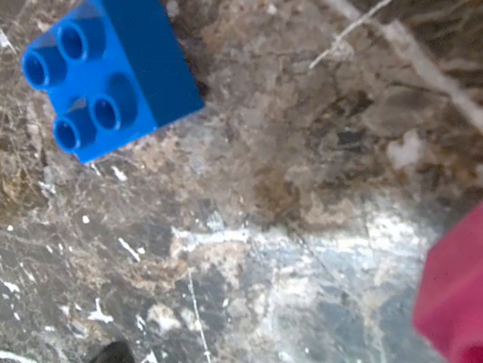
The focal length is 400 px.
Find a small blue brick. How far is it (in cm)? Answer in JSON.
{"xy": [109, 67], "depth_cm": 9.3}
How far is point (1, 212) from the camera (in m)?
0.17
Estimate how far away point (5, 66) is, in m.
0.14
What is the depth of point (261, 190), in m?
0.11
